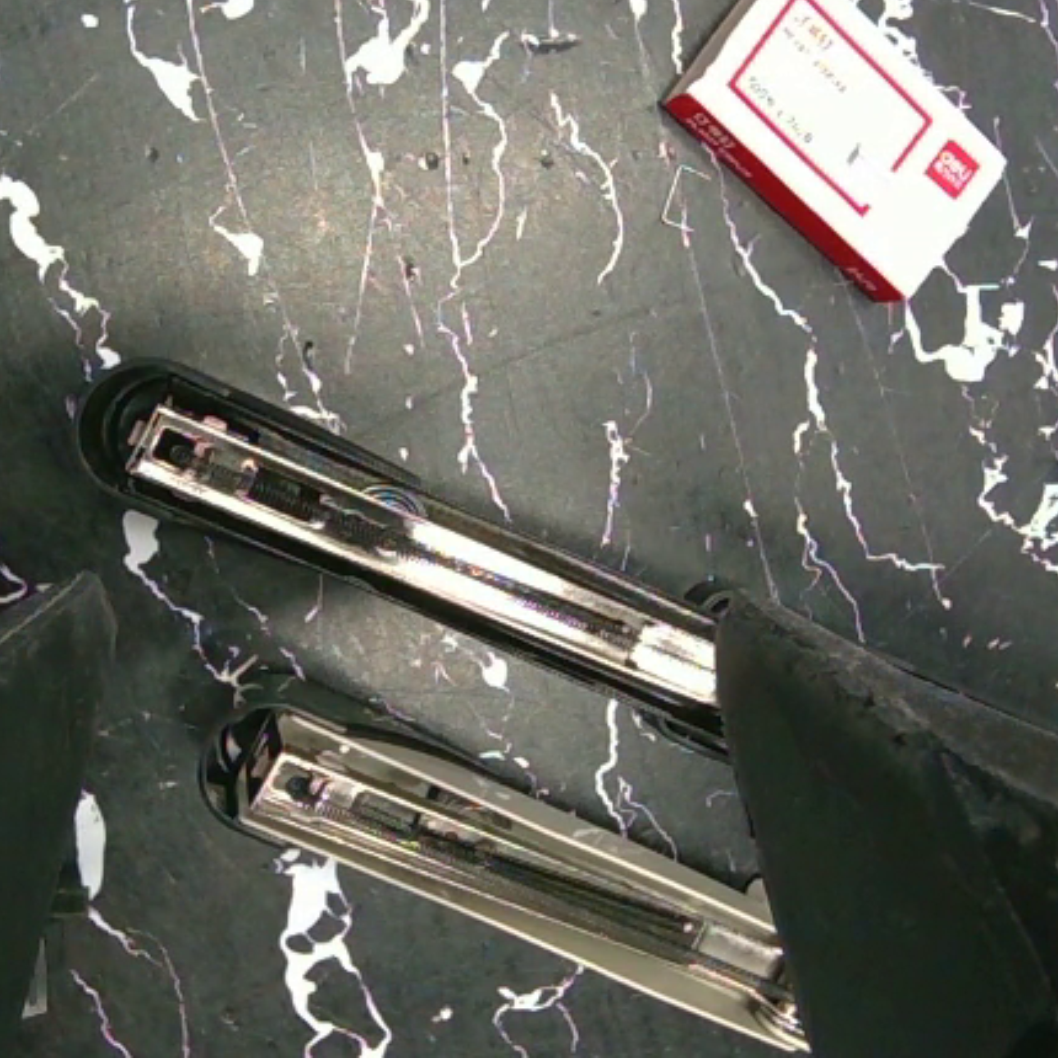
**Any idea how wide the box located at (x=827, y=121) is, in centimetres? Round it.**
around 4 cm

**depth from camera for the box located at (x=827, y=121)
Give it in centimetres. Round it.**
around 22 cm

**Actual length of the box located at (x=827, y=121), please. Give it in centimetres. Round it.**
around 7 cm

